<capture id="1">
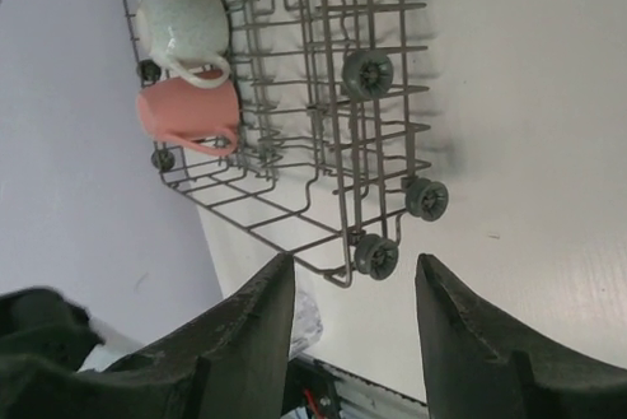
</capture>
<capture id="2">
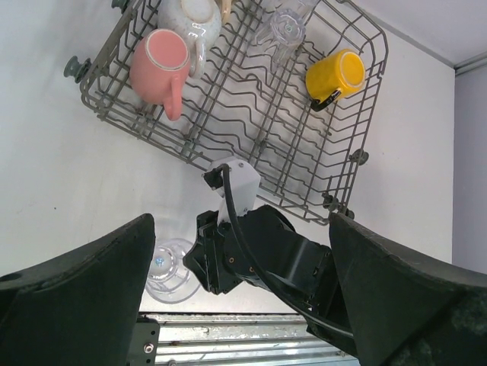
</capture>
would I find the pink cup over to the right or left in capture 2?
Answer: left
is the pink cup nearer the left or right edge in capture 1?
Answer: left
